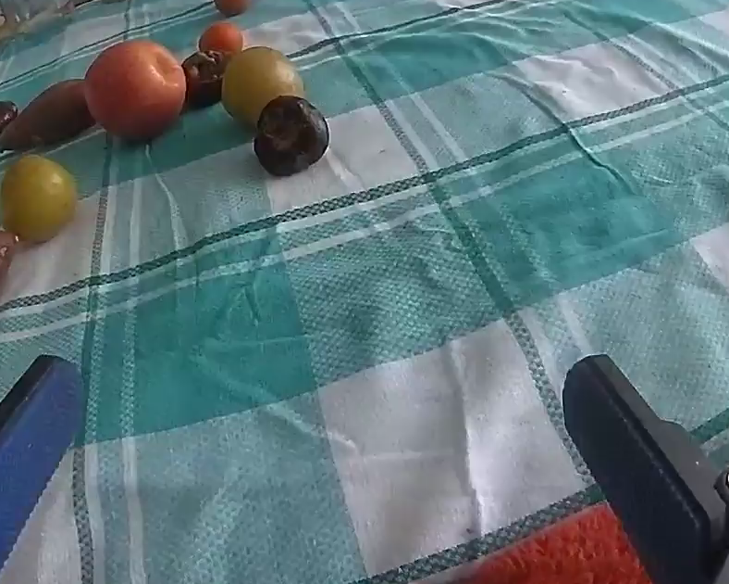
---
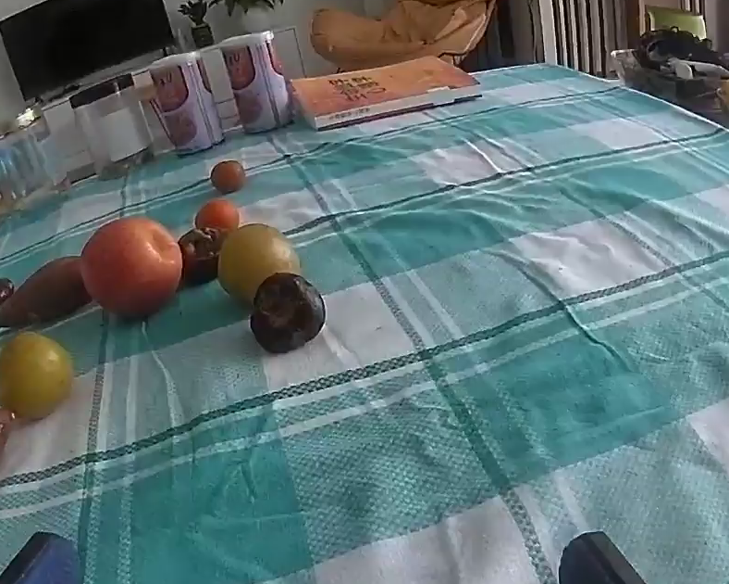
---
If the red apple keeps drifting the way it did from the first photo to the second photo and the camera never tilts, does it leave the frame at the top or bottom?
Bottom
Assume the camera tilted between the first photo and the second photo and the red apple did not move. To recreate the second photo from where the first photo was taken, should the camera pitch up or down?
Up
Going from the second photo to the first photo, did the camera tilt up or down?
Down
